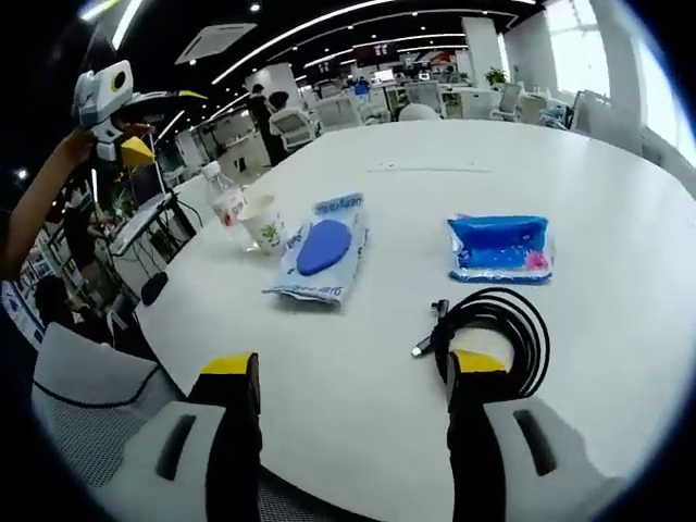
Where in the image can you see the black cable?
(494, 332)

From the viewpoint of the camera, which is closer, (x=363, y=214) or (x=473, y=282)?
(x=473, y=282)

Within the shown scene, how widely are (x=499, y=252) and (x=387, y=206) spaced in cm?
21.2

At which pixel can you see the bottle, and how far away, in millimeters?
(225,199), 339 millimeters

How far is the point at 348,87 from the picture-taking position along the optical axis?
2.81 meters

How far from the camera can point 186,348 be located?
10.32 inches

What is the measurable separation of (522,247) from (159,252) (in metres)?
2.01

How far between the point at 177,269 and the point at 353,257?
1.546 ft

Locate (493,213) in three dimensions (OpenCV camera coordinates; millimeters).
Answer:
(219, -67, 306)

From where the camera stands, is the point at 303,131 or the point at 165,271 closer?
the point at 165,271

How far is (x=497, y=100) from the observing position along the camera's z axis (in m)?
1.87

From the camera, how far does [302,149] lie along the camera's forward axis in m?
0.96

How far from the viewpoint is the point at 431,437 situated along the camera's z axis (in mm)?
132

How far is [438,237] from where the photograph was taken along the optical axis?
11.83 inches

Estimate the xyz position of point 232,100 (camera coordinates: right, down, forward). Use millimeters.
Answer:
(-2961, -3846, 4103)

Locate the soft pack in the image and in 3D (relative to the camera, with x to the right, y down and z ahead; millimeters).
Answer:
(318, 249), at (-50, -11, 332)

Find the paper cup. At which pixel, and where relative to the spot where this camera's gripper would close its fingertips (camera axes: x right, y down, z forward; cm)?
[264, 222], offset (-14.7, -10.9, 20.8)

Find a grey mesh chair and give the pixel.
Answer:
(92, 396)

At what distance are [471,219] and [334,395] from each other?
0.25 metres

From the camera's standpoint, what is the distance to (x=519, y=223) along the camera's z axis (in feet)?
0.73

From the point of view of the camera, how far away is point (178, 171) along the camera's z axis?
4114 millimetres

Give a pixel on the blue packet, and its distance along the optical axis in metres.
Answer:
(500, 245), 0.240 metres
